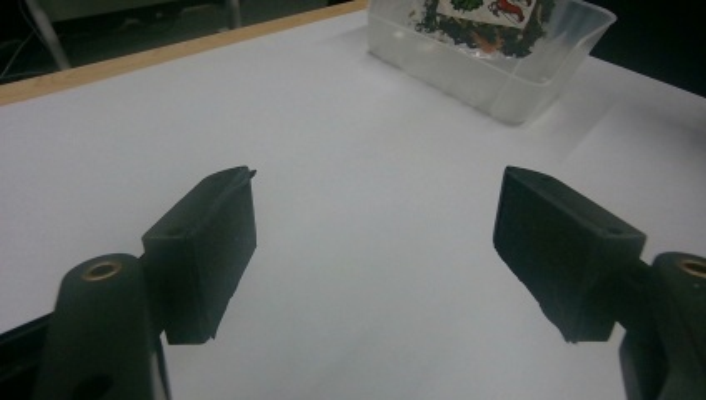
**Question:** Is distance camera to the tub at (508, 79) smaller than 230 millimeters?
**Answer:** no

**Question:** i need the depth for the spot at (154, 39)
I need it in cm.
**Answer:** 178.0

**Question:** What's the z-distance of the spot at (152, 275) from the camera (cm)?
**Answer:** 7.1

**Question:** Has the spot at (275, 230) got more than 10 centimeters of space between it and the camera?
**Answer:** yes

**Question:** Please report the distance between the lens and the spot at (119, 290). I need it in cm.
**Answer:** 6.2

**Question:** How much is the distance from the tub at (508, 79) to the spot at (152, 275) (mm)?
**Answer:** 358

